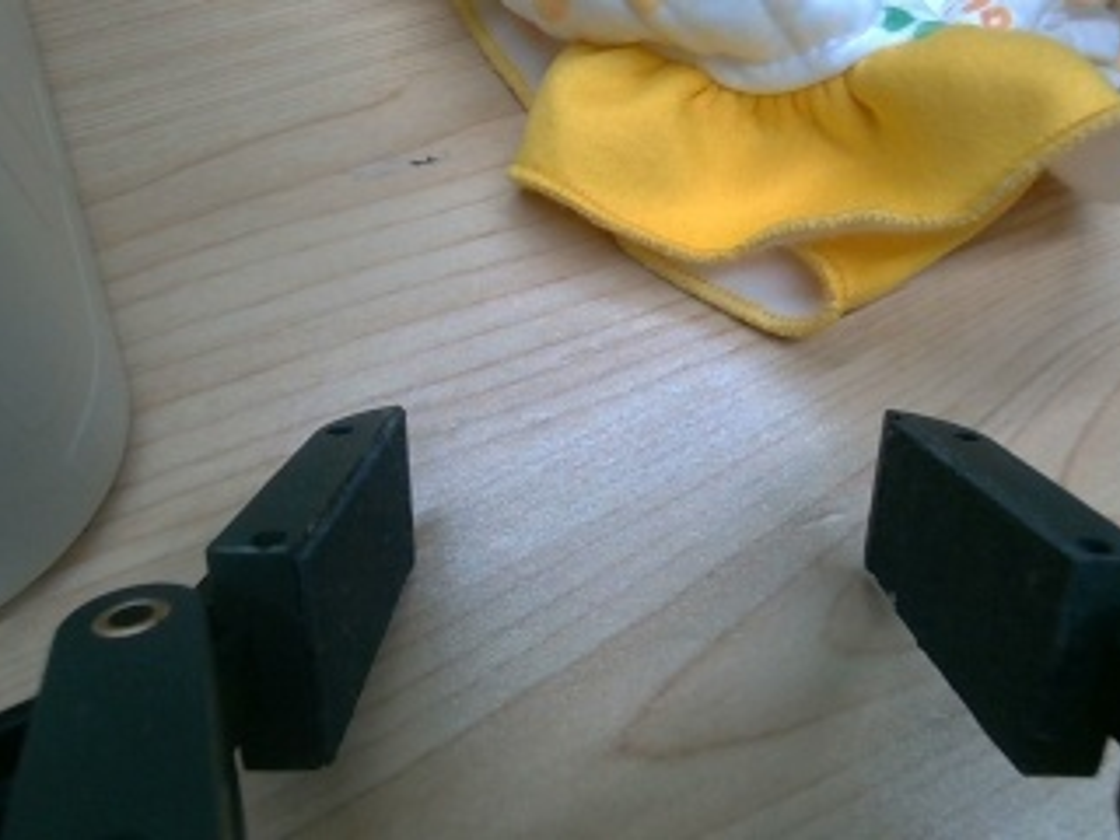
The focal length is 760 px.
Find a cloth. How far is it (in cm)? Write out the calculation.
Pixel: (789, 197)
Edges: (809, 332), (823, 80)
Apparent size = √((823 − 809)² + (332 − 80)²) = 252 px
Real size ≈ 4.2 cm
Depth = focal length × real size ÷ apparent size = 760 × 4.2 ÷ 252 = 12.7 cm
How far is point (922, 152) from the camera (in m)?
0.112
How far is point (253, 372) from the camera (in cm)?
12.0
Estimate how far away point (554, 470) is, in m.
0.113
